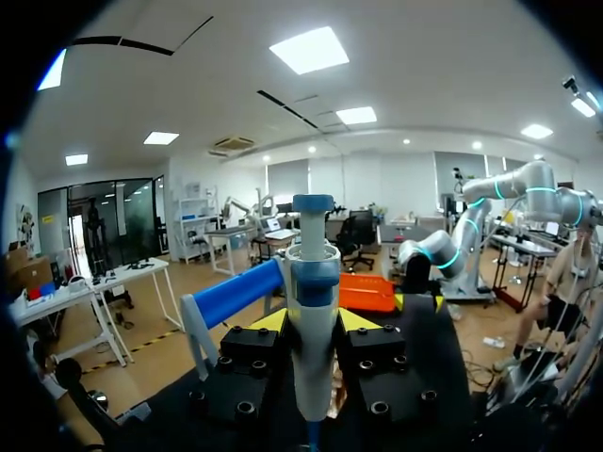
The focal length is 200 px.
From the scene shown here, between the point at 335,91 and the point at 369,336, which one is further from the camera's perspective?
the point at 335,91

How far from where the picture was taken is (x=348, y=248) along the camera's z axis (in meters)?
2.681

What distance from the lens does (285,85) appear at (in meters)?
1.896

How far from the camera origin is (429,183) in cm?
455.7

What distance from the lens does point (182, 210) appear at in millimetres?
3968

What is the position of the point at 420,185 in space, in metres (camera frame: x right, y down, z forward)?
(2.895, -1.360, 4.659)

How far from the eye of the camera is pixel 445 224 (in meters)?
4.273

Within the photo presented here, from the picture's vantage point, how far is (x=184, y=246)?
12.592 ft

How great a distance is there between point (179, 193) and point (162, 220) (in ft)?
4.801

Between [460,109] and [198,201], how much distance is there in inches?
227.43

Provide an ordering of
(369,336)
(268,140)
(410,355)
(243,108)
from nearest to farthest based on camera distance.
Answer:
(369,336)
(410,355)
(243,108)
(268,140)

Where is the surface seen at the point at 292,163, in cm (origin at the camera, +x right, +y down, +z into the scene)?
(-58.8, -221.3, 580.2)

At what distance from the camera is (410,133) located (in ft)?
10.816

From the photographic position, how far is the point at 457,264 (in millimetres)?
544

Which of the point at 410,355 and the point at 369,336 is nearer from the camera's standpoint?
the point at 369,336

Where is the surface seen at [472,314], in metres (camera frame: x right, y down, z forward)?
(1.736, 0.844, 1.523)

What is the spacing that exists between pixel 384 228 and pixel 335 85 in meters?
2.065

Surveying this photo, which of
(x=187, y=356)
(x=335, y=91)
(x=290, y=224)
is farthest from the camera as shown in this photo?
(x=290, y=224)

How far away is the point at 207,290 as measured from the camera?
1.061 feet

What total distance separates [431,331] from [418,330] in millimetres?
48

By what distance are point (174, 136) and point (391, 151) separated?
5074mm

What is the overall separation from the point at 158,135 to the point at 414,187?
5.872 metres

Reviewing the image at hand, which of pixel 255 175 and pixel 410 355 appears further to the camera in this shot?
pixel 255 175
